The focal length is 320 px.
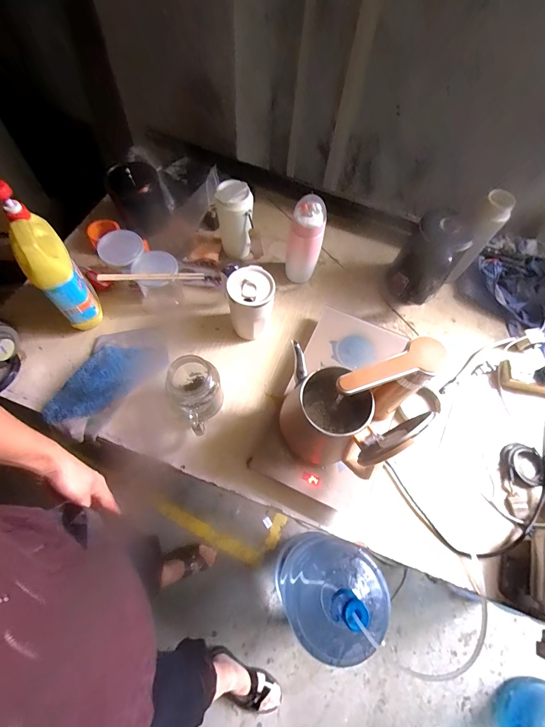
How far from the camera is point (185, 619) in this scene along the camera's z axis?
1.043 meters

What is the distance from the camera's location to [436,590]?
1.105 metres

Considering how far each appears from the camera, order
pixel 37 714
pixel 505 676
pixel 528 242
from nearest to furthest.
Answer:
pixel 37 714 < pixel 528 242 < pixel 505 676

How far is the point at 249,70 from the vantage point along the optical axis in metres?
0.866

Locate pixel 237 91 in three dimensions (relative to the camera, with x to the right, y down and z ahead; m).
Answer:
(-0.100, -0.777, 0.908)

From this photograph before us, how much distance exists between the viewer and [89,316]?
2.066ft

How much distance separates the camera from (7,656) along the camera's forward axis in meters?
0.178

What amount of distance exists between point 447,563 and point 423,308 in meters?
0.511

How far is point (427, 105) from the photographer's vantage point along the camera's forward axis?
874mm

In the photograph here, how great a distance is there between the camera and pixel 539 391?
2.073 ft

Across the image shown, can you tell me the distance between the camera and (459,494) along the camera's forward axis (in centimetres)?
57.6

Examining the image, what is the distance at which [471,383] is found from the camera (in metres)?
0.664

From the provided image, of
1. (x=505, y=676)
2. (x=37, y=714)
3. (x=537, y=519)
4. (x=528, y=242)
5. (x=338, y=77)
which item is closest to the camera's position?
(x=37, y=714)

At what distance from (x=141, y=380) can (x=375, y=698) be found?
1.197 metres

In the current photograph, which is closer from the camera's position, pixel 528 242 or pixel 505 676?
pixel 528 242

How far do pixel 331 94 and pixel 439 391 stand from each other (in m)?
0.870

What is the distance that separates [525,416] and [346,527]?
439 mm

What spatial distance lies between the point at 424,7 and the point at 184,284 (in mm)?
835

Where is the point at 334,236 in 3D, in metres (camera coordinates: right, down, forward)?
(0.158, -0.321, 0.805)

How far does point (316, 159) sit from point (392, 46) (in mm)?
337

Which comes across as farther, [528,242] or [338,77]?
[338,77]

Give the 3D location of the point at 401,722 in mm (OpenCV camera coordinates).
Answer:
(385, 1071, 950)

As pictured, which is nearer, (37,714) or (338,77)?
(37,714)
